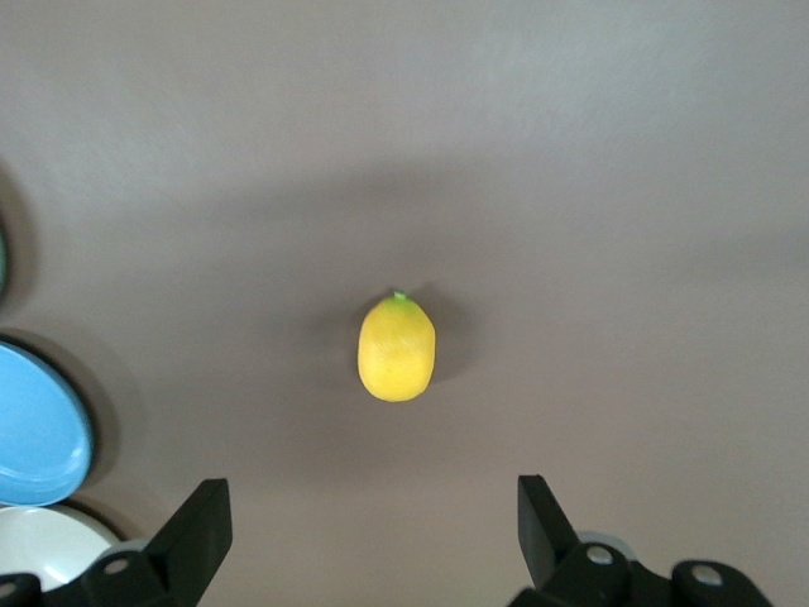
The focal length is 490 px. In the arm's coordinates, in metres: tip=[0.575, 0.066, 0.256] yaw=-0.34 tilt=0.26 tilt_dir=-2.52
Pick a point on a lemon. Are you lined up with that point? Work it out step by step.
Lemon: at (397, 334)
Going straight down, the gripper lands at: (438, 277)
Offset right in the picture ≈ -0.026 m
Offset up in the picture ≈ -0.031 m
Picture right, in the arm's axes = (cos(yaw), sin(yaw)) = (cos(-0.34), sin(-0.34)) = (0.943, -0.333)
Picture up, in the arm's axes = (-sin(yaw), cos(yaw)) = (0.333, 0.943)
Move = offset right × picture right + offset up × picture up = -0.026 × (0.943, -0.333) + (-0.031) × (0.333, 0.943) = (-0.035, -0.021) m
Goal = tip + move = (0.575, 0.066) + (-0.035, -0.021) = (0.540, 0.045) m
Distance to move = √((-0.035)² + (-0.021)²) = 0.041 m
Lined up (within 0.02 m)? 0.041 ≥ 0.02, so no
